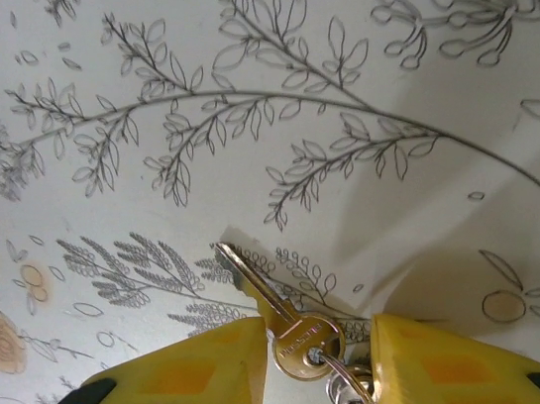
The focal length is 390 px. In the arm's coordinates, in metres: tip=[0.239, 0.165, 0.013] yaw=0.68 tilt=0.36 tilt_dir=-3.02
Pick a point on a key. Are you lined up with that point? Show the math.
Key: pixel (298, 332)
Where the gripper would land: (321, 330)
Gap right in the picture ≈ -0.005 m
Gap up in the picture ≈ -0.002 m
Picture right, in the arm's axes = (cos(yaw), sin(yaw)) = (cos(0.68), sin(0.68)) = (0.778, 0.629)
Picture up, in the arm's axes = (-sin(yaw), cos(yaw)) = (-0.629, 0.778)
Move = gap right × picture right + gap up × picture up = -0.005 × (0.778, 0.629) + (-0.002) × (-0.629, 0.778) = (-0.003, -0.005) m
Goal = tip + move = (0.239, 0.165) + (-0.003, -0.005) = (0.236, 0.160) m
Distance to move = √((-0.003)² + (-0.005)²) = 0.006 m
Lined up (within 0.02 m)? 0.006 < 0.02, so yes
